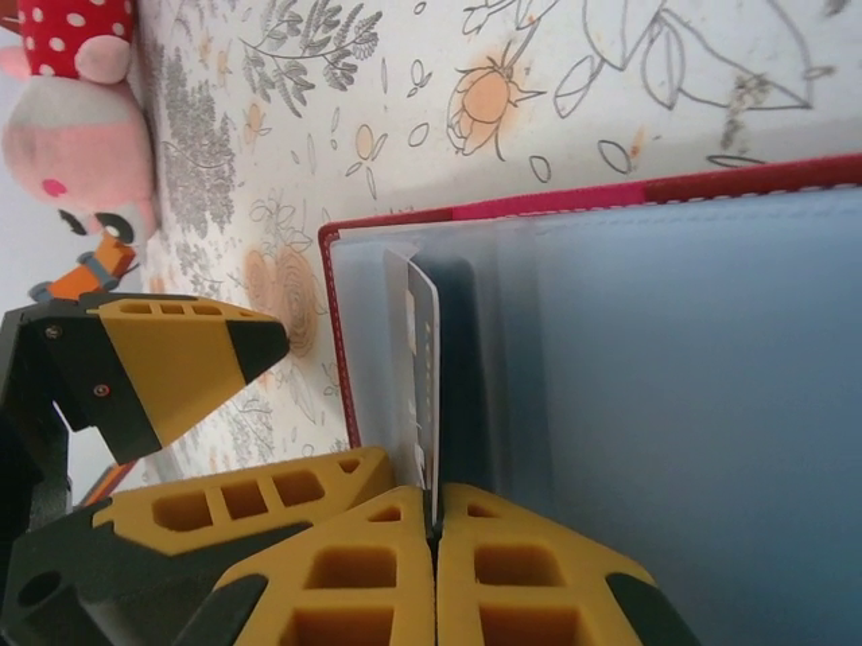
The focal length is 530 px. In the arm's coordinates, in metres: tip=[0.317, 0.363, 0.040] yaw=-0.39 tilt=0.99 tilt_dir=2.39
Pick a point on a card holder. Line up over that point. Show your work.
Card holder: pixel (633, 431)
Where the gripper would land: (527, 482)
Offset right in the picture ≈ 0.024 m
Offset up in the picture ≈ 0.018 m
Picture right, in the arm's axes = (cos(yaw), sin(yaw)) = (cos(-0.39), sin(-0.39)) = (0.925, -0.380)
Picture up, in the arm's axes = (-sin(yaw), cos(yaw)) = (0.380, 0.925)
Move = offset right * picture right + offset up * picture up = 0.024 * (0.925, -0.380) + 0.018 * (0.380, 0.925) = (0.029, 0.008) m
Goal = tip + move = (0.317, 0.363) + (0.029, 0.008) = (0.346, 0.371) m
Distance to move = sqrt(0.029^2 + 0.008^2) = 0.030 m
Lined up before moving (within 0.02 m)? 0.030 >= 0.02, so no
